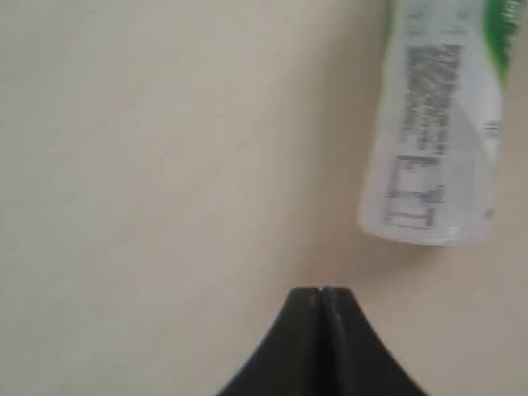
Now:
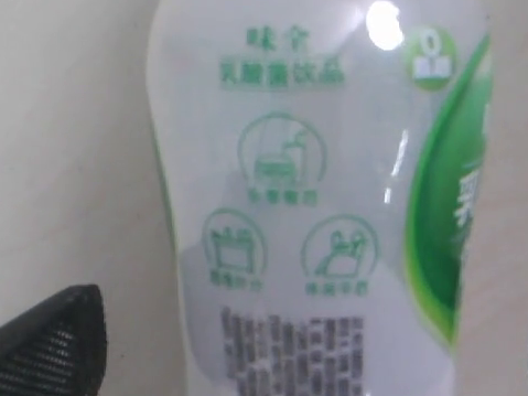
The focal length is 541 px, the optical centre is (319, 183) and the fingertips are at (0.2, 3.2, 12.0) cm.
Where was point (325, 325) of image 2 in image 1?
[447, 47]
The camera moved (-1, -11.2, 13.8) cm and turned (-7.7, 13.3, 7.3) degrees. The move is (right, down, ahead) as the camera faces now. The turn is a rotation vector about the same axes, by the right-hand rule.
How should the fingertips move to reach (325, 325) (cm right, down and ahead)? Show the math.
In image 1: (447, 47)
Lens distortion: small
With the camera's turn undone = (447, 47) rotated by (7.7, -13.3, -7.3) degrees = (299, -37)
Shift in y = -37 - 325 = -362 px
Pixels from centre = -37 - 183 = -220 px
Depth = (focal length × move down - pixels from centre × move ahead) / shift = (541 × (-11.2) - (-220) × 13.8) / (-362) = (-6059.2 - (-3036)) / (-362) = -3023.2 / (-362) = 8.4 cm
Right of the camera = (x - centre x) × depth / focal length = (325 - 319) × 8.4 / 541 = 0.1 cm
Down from the camera = (y - centre y) × depth / focal length = (325 - 183) × 8.4 / 541 = 2.2 cm
Offset = (right, down, depth) - fingertips = (0.1, 2.2, 8.4) - (0.2, 3.2, 12.0) = (-0.1, -1.0, -3.6) cm
Would the fingertips close on that exact spot? no
